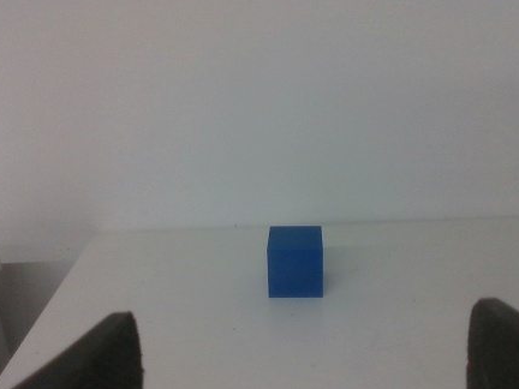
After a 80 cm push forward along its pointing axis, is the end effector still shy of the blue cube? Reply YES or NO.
NO
